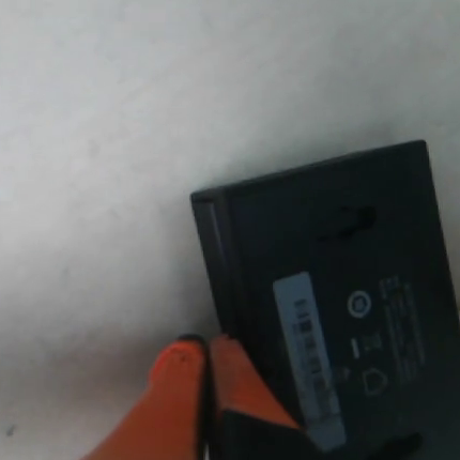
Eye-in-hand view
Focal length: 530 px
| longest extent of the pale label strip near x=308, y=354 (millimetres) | 38 |
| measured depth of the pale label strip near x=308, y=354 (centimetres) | 11.1 |
